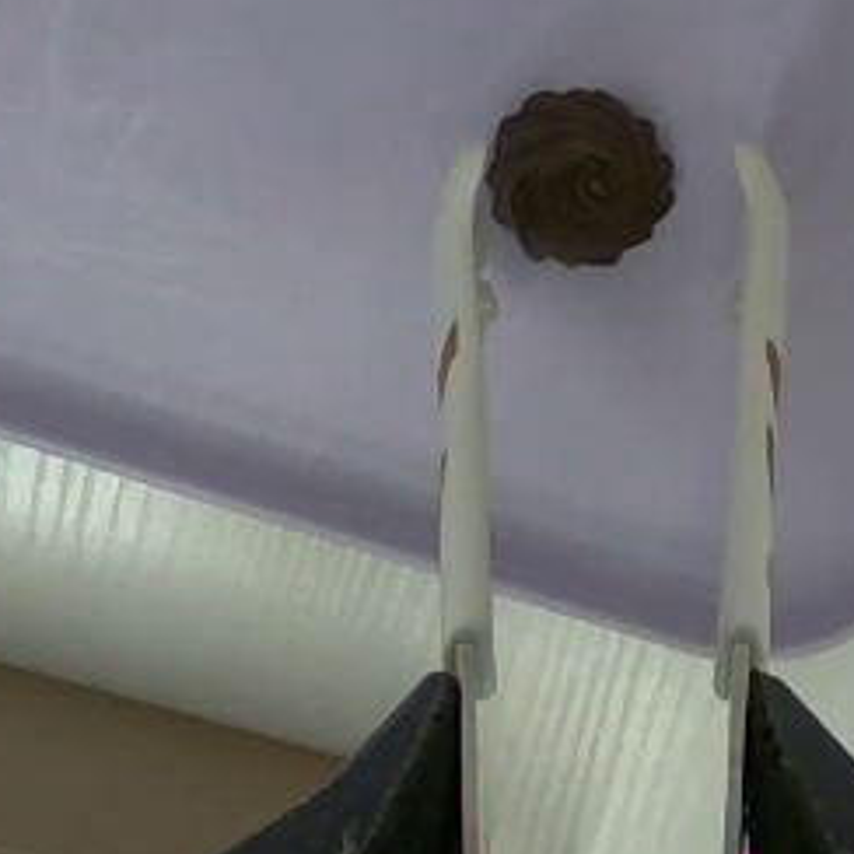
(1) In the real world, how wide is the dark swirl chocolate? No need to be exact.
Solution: About 30 mm
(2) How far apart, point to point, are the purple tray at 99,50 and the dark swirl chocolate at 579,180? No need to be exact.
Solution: About 80 mm
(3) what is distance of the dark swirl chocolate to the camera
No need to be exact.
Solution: About 214 mm
